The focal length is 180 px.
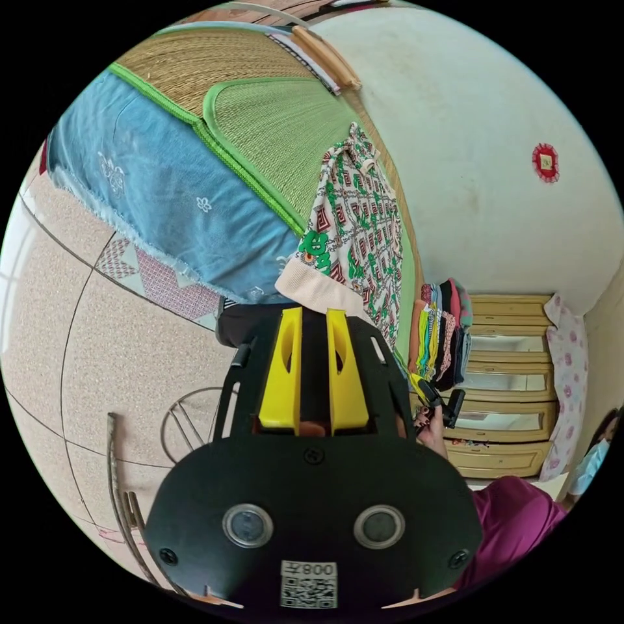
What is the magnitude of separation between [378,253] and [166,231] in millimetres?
642

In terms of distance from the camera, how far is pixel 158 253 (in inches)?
14.97

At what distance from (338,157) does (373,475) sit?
0.648 metres

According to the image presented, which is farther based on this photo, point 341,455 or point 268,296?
point 268,296

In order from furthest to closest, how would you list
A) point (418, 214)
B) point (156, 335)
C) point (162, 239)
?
point (418, 214), point (156, 335), point (162, 239)

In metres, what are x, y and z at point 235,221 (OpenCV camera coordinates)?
(-0.130, -0.157, 0.258)

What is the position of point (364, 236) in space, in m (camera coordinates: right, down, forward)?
(0.147, -0.239, 0.500)

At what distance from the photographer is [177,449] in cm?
62.8

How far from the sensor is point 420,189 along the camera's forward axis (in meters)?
1.149

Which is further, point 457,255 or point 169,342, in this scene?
point 457,255

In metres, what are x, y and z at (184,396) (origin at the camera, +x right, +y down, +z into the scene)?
(-0.642, 0.392, 0.711)

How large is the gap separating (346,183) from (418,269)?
5.339 feet

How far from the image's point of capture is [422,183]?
109.2 cm

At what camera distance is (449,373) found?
141.6 centimetres

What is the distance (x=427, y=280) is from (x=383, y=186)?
1.769 metres

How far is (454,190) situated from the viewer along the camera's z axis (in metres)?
0.998

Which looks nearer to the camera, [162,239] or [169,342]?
[162,239]

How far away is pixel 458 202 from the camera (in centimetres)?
107.7

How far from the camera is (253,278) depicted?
0.425m

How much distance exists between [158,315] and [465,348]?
7.673 ft

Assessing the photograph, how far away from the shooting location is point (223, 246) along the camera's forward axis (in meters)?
0.310

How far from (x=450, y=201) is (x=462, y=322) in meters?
1.173

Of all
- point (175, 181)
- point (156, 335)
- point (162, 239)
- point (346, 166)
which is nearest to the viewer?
point (175, 181)
